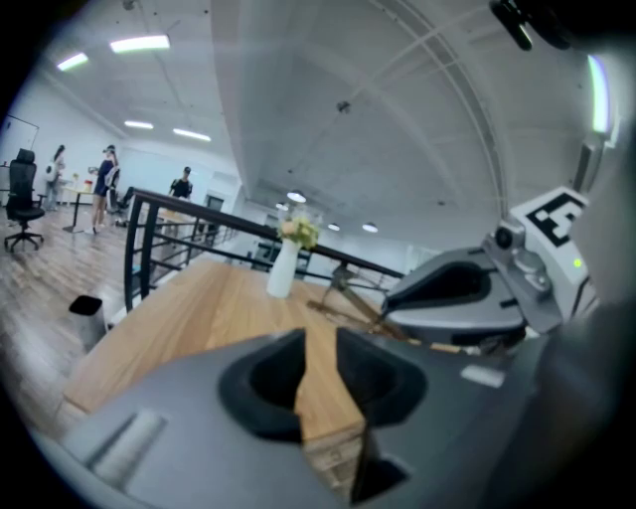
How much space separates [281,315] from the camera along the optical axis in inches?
17.95

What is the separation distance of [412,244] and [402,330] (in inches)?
275.89

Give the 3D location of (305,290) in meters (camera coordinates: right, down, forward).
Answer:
(-0.073, 0.197, 0.785)

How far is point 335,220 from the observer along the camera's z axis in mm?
7464

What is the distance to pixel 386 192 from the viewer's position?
4.526m

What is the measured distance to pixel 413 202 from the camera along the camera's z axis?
4.539 m

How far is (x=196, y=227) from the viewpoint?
1651 mm

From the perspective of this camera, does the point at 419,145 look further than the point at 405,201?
No

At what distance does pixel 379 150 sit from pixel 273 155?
2.889m

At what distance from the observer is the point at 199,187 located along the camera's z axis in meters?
3.719

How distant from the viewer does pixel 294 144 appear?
128.51 inches

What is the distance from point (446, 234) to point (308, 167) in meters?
5.804

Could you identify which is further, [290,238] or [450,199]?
[450,199]

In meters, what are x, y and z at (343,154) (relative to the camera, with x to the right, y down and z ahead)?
(0.607, -2.520, 3.351)

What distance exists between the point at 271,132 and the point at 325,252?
357.7 centimetres

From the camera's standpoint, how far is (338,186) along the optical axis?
16.382 feet

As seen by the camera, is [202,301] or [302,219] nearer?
[202,301]
